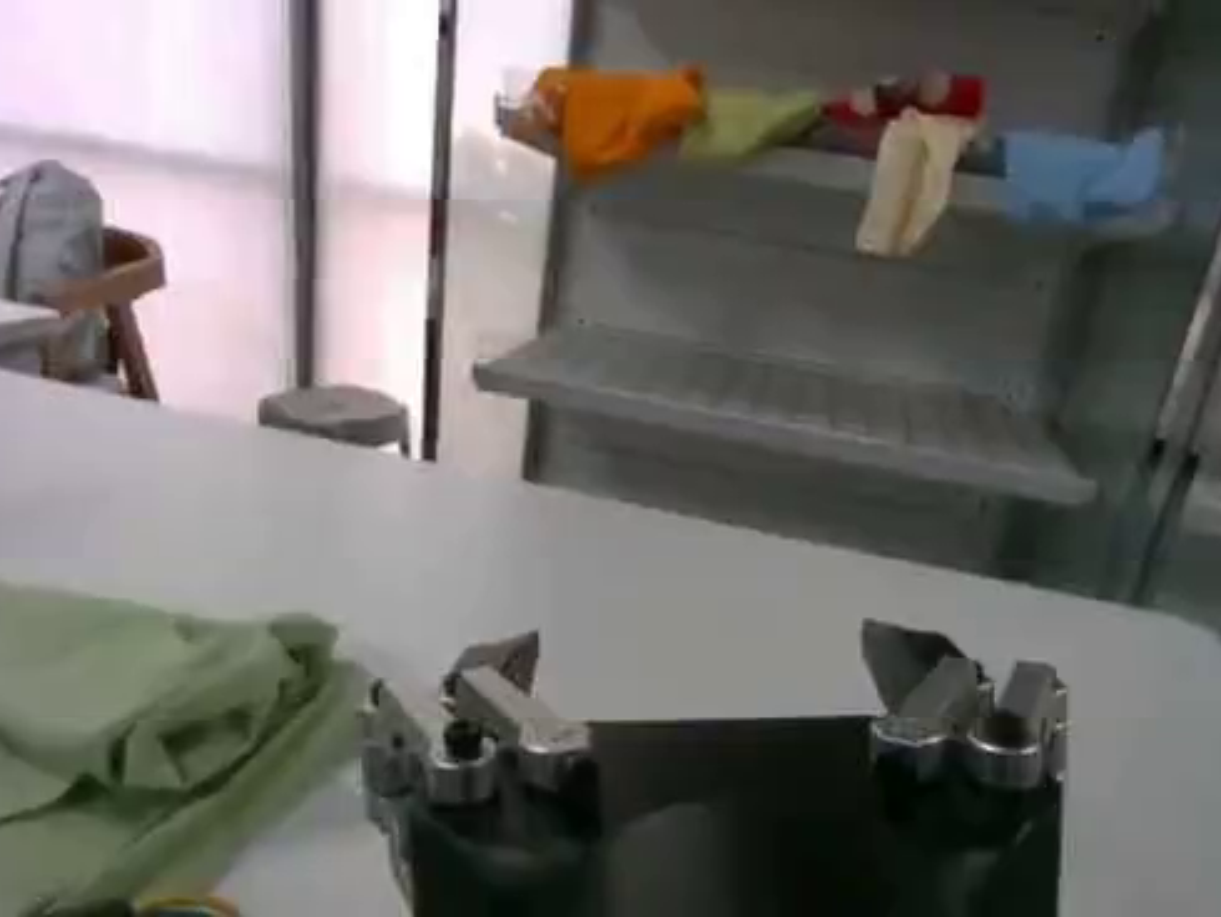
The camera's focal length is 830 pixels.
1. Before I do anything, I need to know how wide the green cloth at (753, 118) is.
To grasp the green cloth at (753, 118), the gripper must open about 81 millimetres.
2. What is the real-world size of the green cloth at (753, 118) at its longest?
Measured end to end, the green cloth at (753, 118) is approximately 154 millimetres.
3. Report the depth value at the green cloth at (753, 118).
The green cloth at (753, 118) has a depth from the camera of 1021 millimetres.
